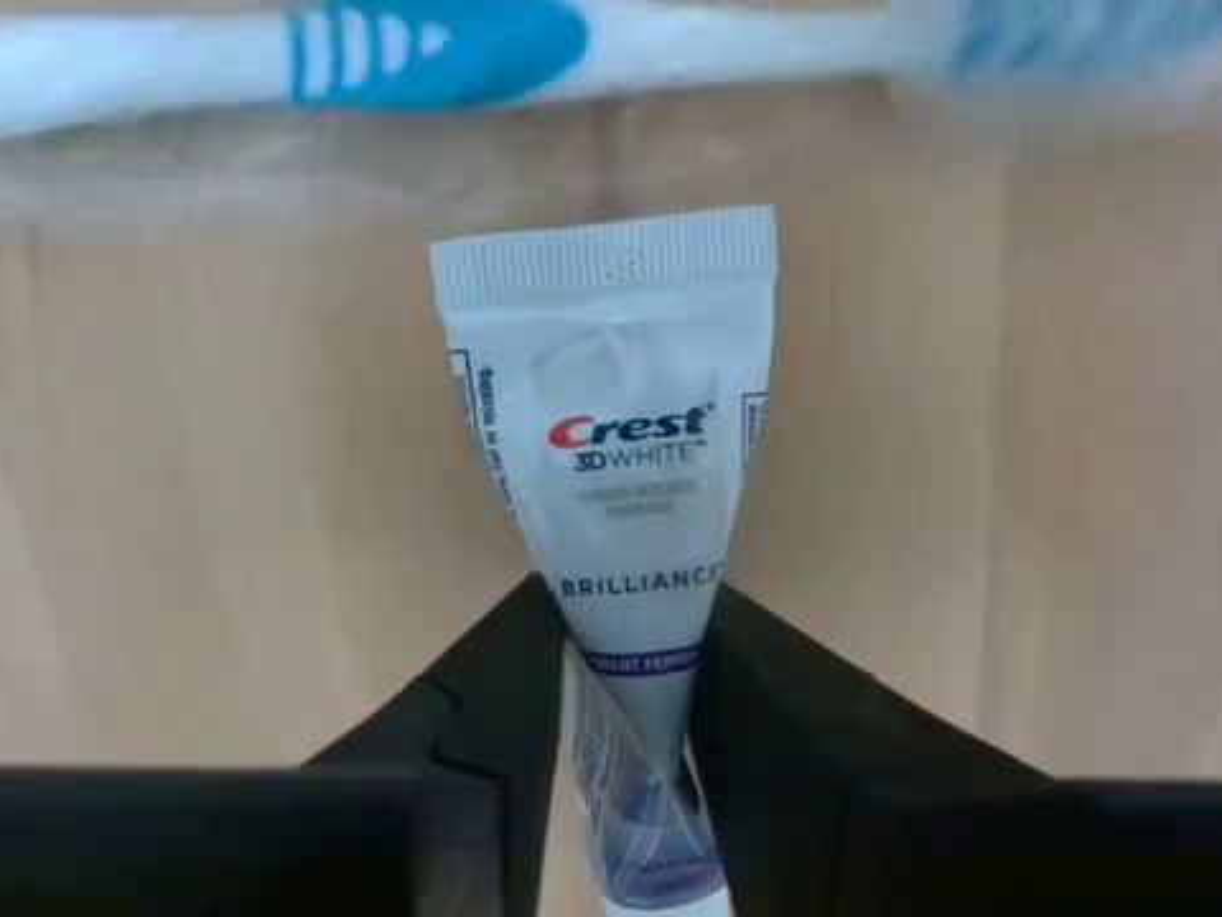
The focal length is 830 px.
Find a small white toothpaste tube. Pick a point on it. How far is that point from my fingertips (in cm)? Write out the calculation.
Where the fingertips would meet: at (639, 604), depth ≈ 10.9 cm
Small white toothpaste tube: at (607, 317), depth ≈ 8.5 cm
Forward = object depth - fingertip depth = 8.5 - 10.9 = -2.4 cm
Right of the fingertips ≈ -0.6 cm
Down from the fingertips ≈ -3.3 cm
Straight-line distance = √(forward² + right² + down²) = √((-2.4)² + (-0.6)² + (-3.3)²) = 4.1 cm
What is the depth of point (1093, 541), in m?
0.114
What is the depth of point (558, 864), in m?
0.136
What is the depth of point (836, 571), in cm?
11.8
